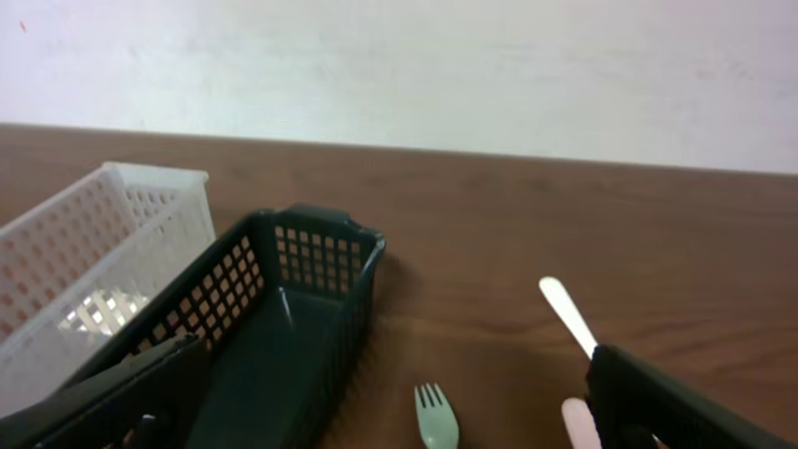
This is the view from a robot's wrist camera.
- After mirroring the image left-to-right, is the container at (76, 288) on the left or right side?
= right
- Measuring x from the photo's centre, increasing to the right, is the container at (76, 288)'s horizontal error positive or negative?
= negative
